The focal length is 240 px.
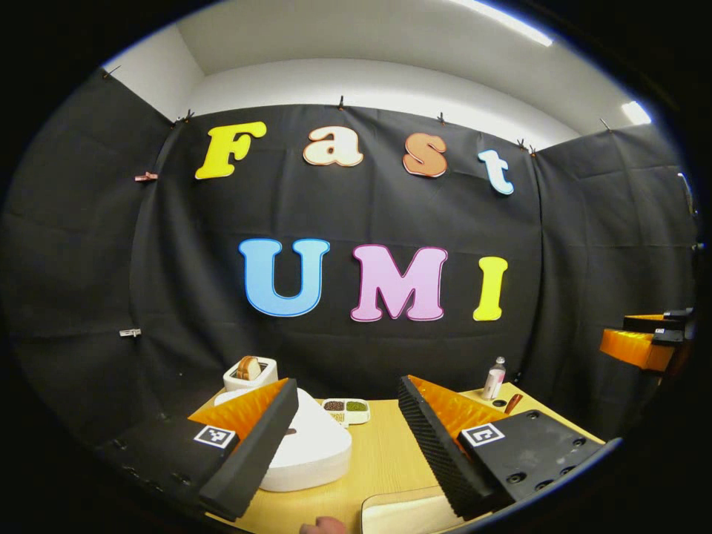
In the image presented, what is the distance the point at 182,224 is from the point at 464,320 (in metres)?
1.21

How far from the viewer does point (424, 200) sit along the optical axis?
33.59 inches

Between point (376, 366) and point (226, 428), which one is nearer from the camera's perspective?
point (226, 428)

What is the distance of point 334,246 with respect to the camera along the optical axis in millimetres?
816

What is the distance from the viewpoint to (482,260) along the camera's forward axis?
860 mm

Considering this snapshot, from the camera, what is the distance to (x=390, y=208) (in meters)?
0.84

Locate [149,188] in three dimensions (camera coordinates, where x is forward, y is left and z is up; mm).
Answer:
(698, 914, 416)

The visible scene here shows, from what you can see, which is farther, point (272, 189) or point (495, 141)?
point (495, 141)

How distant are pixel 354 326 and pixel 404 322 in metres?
0.18

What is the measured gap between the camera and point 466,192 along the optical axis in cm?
87.5

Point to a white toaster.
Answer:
(267, 377)

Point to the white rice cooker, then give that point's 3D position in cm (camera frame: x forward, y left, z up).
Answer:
(311,445), at (29.3, 7.1, -35.0)

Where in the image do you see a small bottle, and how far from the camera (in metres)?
(495, 378), 0.647 metres

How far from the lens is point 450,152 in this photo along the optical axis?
879 millimetres

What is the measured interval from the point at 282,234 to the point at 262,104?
2.602ft

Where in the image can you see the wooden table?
[386,460]

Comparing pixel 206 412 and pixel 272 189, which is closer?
pixel 206 412

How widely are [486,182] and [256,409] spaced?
1139mm

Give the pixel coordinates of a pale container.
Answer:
(406, 512)

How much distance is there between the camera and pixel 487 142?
0.91 meters

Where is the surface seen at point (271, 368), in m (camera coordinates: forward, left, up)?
(0.667, 0.268, -0.375)

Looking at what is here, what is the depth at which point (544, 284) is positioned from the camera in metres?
0.86
